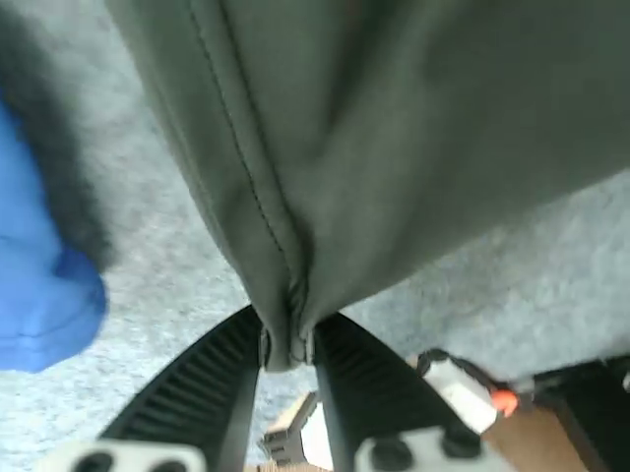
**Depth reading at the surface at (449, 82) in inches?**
4.9 in

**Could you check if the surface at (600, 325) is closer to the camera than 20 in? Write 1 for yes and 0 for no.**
1

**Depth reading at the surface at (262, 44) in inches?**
4.4 in

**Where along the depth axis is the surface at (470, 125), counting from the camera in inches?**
5.2 in

